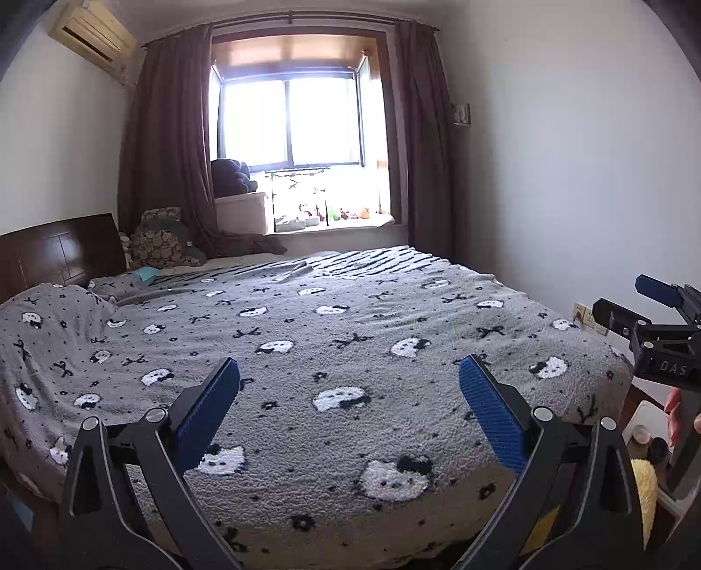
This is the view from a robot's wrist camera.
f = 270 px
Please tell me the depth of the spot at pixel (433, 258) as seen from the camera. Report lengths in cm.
130.0 cm.
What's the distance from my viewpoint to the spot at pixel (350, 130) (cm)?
246.3 cm.
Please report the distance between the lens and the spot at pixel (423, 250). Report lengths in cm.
195.9 cm.
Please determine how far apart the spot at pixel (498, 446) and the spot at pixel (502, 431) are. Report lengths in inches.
0.3 in.
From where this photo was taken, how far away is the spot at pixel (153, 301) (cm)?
93.4 cm.
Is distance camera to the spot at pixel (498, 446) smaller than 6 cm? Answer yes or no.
No.
